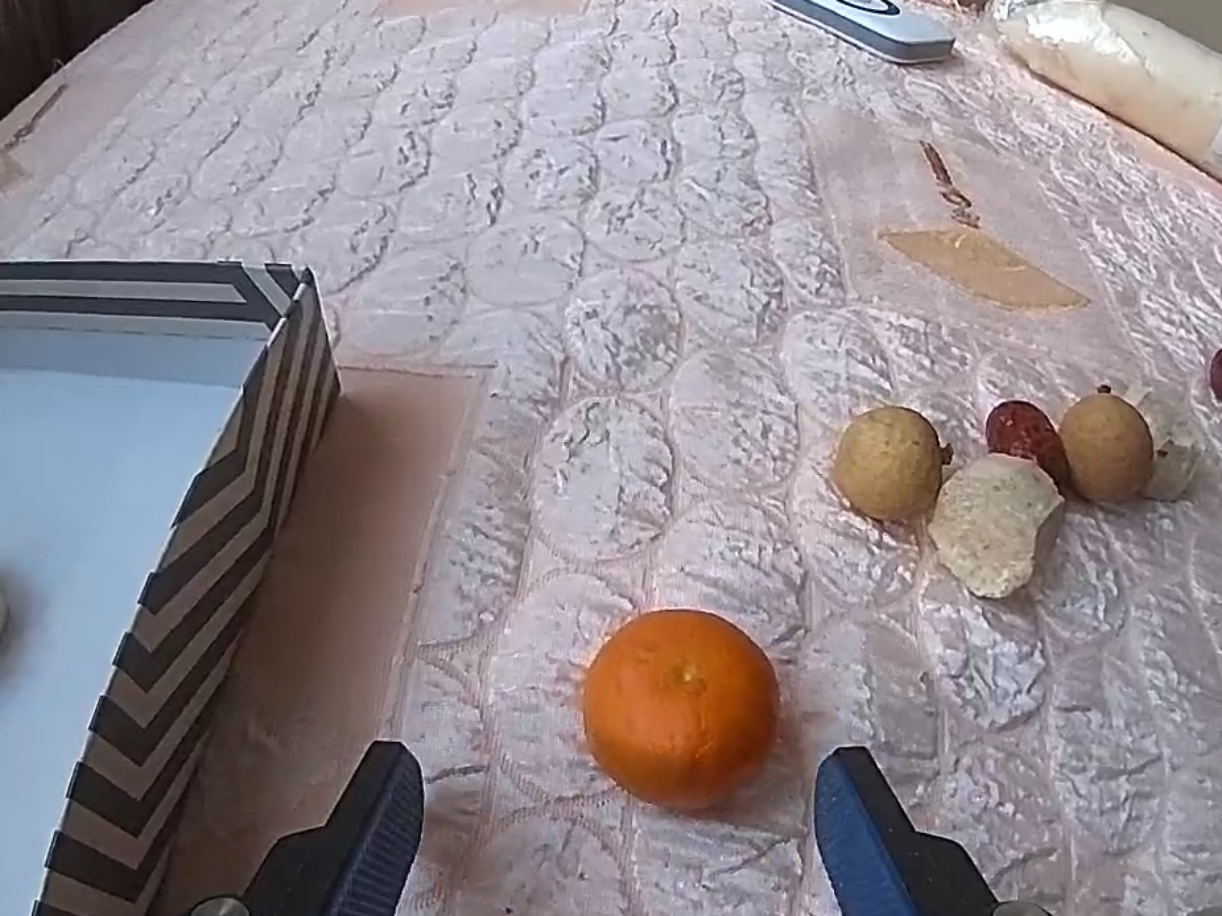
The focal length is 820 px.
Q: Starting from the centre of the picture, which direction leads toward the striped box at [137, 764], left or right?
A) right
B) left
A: B) left
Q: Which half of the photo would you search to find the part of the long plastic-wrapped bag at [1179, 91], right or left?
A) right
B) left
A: A) right
